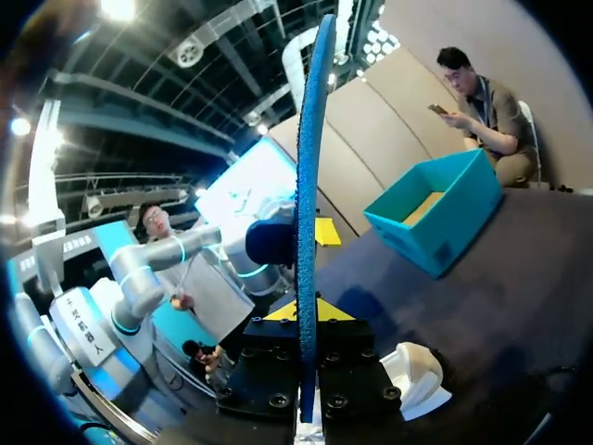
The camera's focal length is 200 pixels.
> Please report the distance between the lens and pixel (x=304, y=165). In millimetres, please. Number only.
69
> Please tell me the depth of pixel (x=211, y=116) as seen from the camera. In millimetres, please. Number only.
4411
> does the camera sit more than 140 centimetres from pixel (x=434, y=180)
Nope.
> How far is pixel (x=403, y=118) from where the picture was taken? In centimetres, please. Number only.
192.1
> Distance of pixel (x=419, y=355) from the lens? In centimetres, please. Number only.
15.3
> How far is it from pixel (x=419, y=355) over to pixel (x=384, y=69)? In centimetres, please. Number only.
273.5
